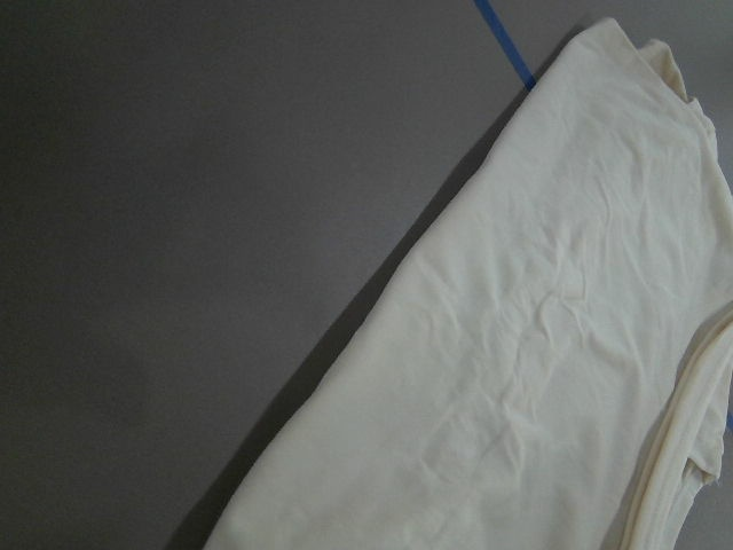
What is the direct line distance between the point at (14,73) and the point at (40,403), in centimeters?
11.3
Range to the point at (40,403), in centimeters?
18.0
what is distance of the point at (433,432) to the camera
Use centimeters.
25.6
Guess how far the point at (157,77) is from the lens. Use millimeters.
207
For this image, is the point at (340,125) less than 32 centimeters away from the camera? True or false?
True
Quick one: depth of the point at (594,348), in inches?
13.5
